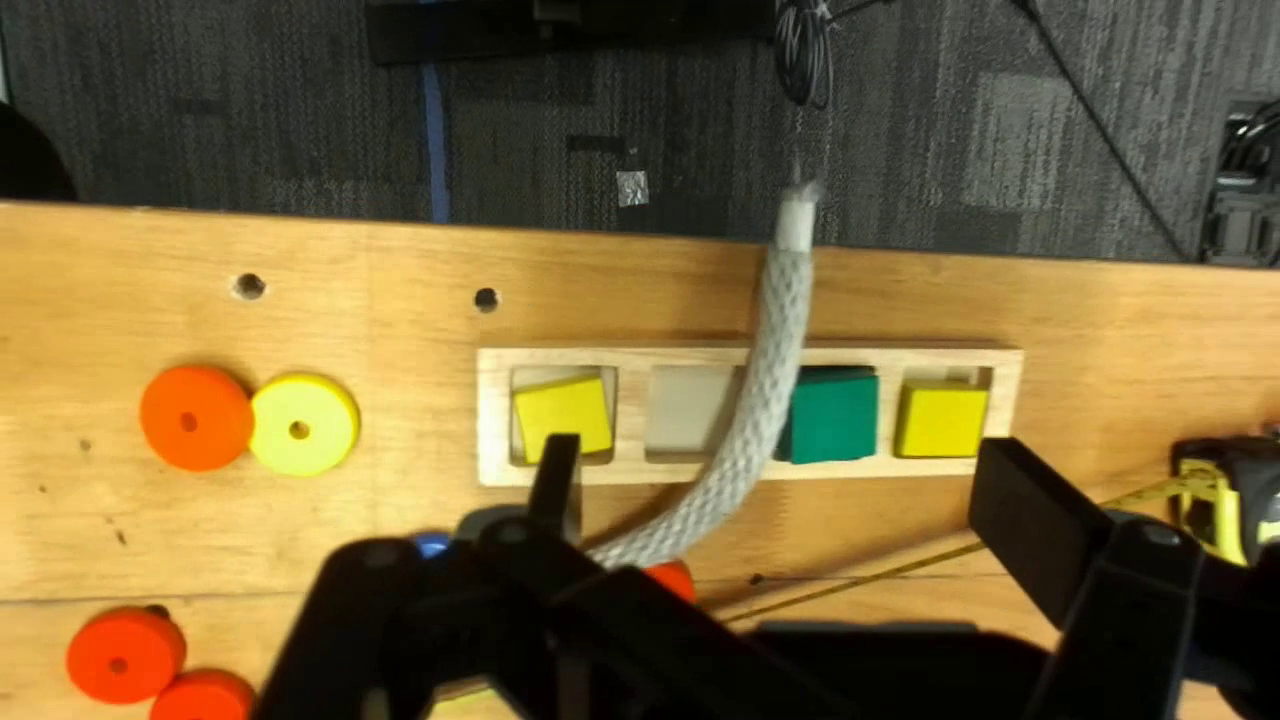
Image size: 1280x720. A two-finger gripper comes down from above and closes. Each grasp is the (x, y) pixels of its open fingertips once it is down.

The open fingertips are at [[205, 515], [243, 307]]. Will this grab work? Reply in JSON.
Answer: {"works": true}

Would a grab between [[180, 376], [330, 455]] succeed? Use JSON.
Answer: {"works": false, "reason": "too_narrow"}

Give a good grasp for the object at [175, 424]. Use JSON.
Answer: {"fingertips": [[251, 489], [263, 341]]}

